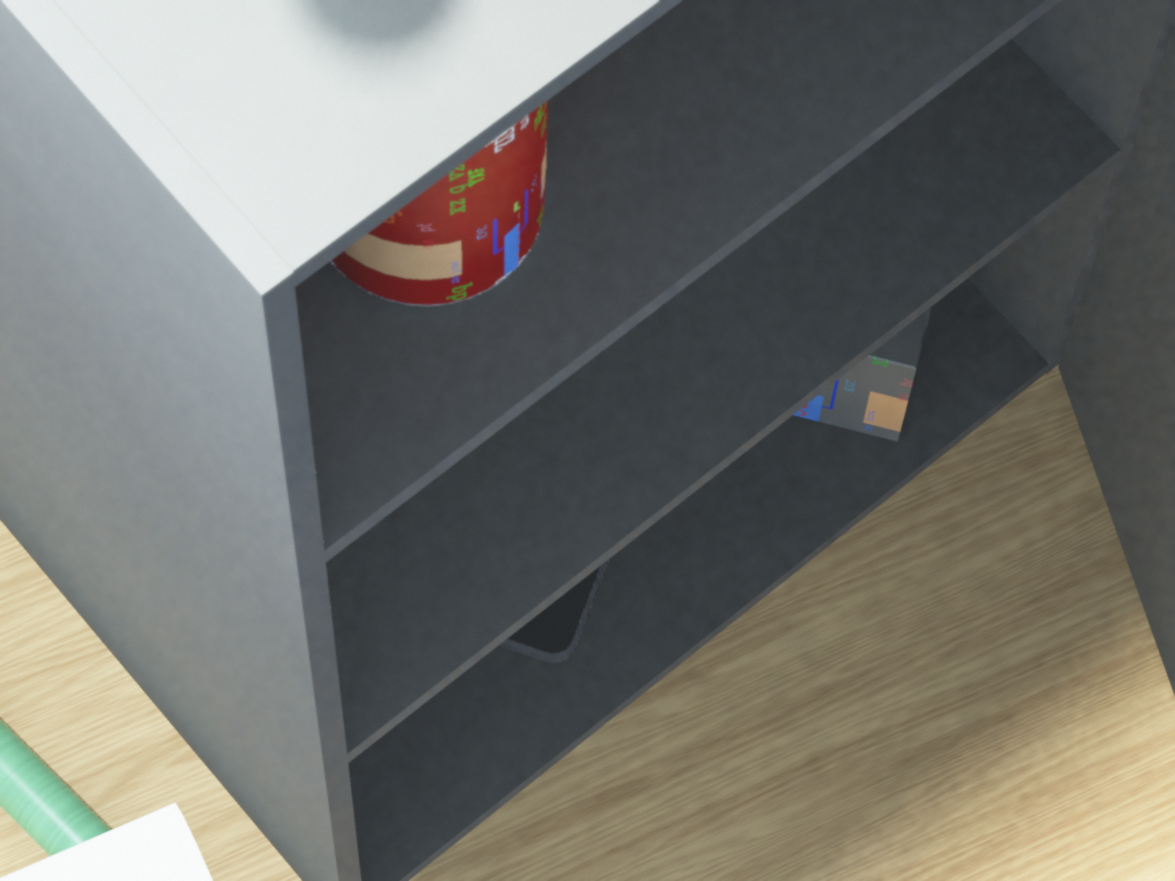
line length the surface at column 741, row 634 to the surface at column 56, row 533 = 0.29 m
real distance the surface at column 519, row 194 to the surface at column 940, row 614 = 0.51 m
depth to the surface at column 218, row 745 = 1.54 m
